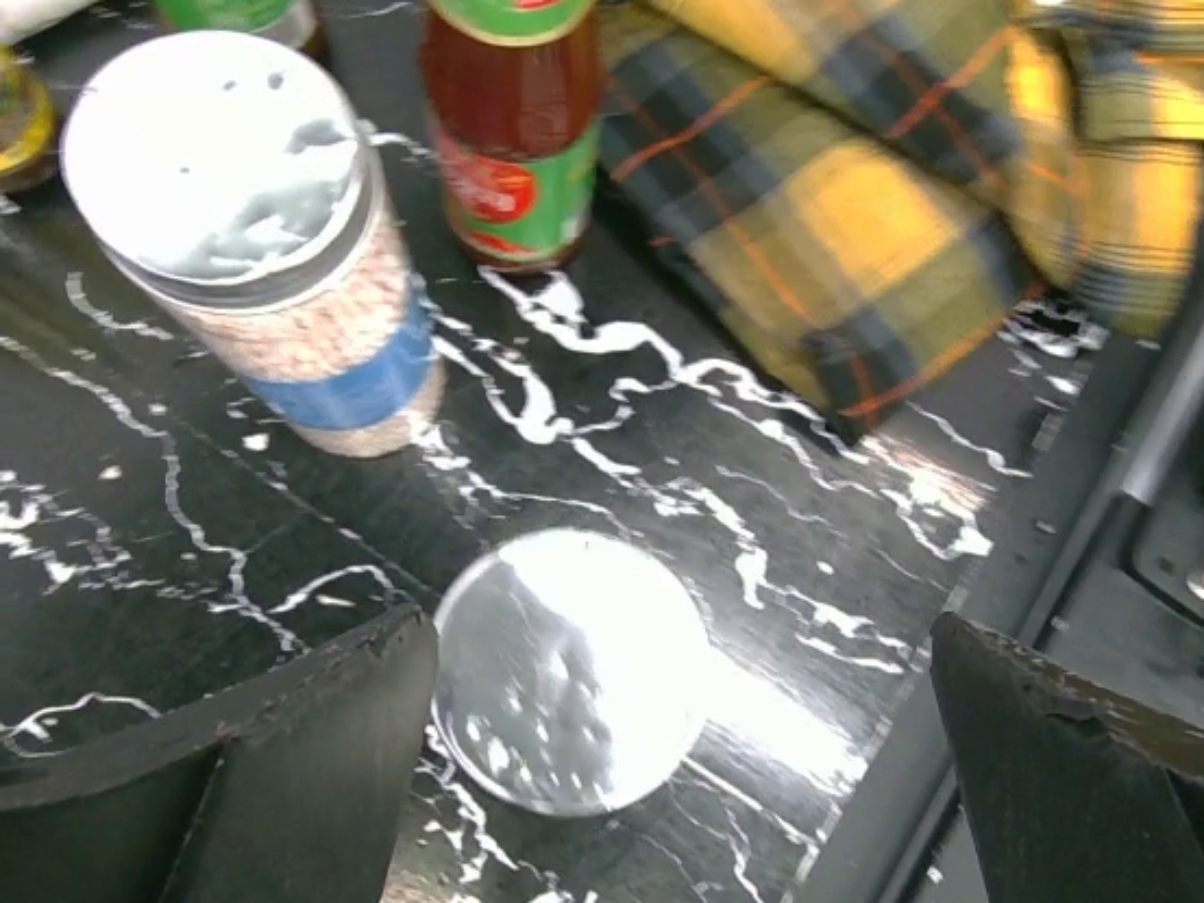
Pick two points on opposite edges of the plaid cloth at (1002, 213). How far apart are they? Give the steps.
Physical span ≈ 23.2 cm
Edge pixels: (641, 213), (1202, 213)
Span in the image = 1202 - 641 = 561 px
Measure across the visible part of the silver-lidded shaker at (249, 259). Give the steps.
Physical span ≈ 5.5 cm
Edge pixels: (185, 324), (367, 142)
Span in the image = √((367 - 185)² + (324 - 142)²) = 257 px
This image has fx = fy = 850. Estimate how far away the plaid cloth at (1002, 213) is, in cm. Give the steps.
Distance = focal length × physical span / span in the image = 850 × 23.2 / 561 = 35.2 cm
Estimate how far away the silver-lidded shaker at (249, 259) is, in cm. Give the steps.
Distance = focal length × physical span / span in the image = 850 × 5.5 / 257 = 18.2 cm
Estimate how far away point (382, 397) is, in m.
0.258
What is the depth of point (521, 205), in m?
0.277
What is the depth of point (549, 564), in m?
0.167
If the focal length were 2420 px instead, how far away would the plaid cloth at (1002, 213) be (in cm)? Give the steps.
Distance = focal length × physical span / span in the image = 2420 × 23.2 / 561 = 100.1 cm
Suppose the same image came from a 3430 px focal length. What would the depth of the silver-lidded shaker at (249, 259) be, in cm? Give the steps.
Distance = focal length × physical span / span in the image = 3430 × 5.5 / 257 = 73.4 cm
